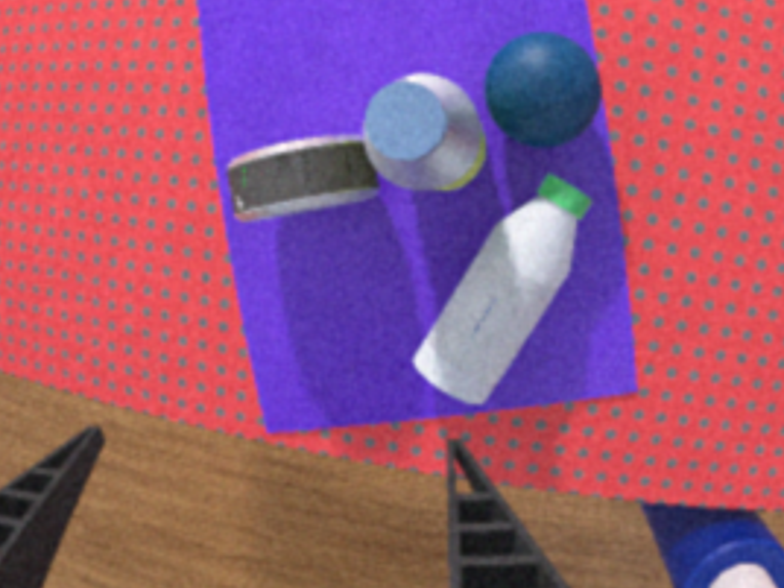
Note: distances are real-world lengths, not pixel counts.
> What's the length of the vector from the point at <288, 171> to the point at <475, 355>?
14.2 cm
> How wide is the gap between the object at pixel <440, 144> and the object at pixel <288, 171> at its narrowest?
1.0 cm
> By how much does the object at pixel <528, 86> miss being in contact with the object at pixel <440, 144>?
0.7 cm
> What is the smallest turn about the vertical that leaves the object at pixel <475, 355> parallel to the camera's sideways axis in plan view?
60 deg
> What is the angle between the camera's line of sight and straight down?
14 deg
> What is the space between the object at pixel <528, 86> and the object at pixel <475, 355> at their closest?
1.5 cm
